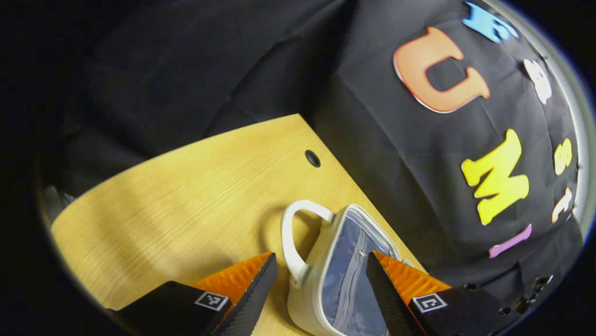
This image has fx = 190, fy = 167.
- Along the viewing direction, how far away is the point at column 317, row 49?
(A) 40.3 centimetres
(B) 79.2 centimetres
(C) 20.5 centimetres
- (A)
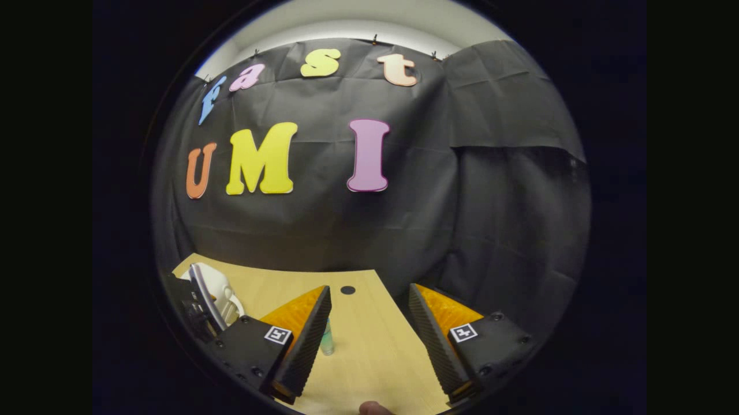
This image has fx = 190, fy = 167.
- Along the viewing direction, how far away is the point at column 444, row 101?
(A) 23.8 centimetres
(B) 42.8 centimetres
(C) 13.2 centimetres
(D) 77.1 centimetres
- (D)
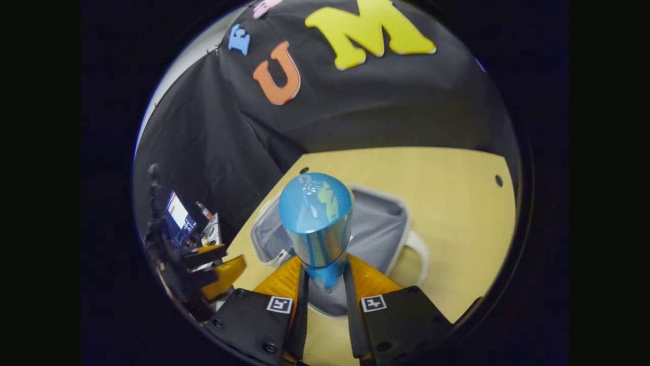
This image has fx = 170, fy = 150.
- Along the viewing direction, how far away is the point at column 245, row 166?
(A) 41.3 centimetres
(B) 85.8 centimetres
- (B)
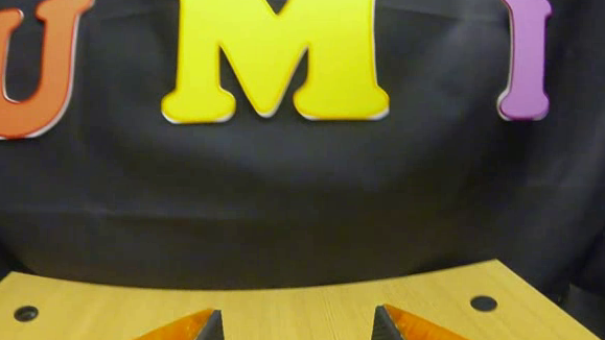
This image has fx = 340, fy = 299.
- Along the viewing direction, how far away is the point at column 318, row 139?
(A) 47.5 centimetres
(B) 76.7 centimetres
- (A)
